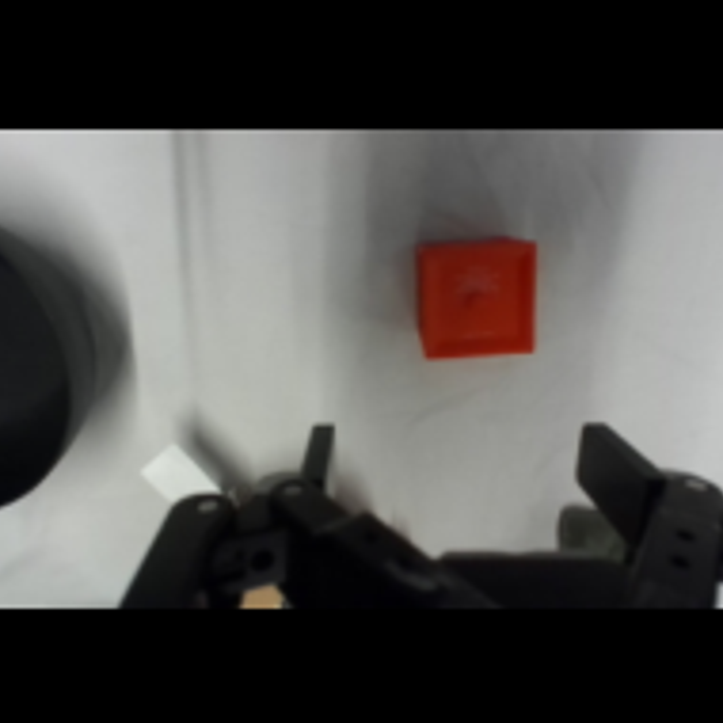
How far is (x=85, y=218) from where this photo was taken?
0.277 meters

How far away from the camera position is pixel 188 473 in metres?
0.276

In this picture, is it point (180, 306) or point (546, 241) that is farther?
point (180, 306)

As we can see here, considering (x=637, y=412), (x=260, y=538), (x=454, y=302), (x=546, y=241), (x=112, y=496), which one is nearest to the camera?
(x=260, y=538)

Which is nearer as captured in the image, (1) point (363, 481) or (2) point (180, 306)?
(2) point (180, 306)

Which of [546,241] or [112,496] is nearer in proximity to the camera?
[546,241]

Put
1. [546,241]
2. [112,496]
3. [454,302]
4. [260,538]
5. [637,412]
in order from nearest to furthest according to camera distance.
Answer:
1. [260,538]
2. [454,302]
3. [546,241]
4. [637,412]
5. [112,496]

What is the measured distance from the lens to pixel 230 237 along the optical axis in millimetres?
274

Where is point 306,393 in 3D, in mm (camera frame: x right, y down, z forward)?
(-35, 21, 296)

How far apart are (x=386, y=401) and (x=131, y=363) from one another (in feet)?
0.538

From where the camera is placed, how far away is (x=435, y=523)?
0.314 m

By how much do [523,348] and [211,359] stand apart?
0.188m

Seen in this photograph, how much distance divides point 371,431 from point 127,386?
0.525ft

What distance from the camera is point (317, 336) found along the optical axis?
0.285 meters

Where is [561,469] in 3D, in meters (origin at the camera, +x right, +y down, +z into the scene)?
(0.132, 0.072, 0.297)

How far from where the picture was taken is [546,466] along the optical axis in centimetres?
29.7

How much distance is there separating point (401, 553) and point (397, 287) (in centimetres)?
21.0

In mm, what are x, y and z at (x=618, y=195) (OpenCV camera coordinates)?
(143, -92, 254)

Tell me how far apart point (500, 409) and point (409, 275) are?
10.2cm

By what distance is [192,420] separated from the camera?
30.6 cm

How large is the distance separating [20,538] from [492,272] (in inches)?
14.72

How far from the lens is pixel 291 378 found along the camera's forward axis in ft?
0.964

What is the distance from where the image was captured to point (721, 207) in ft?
0.824
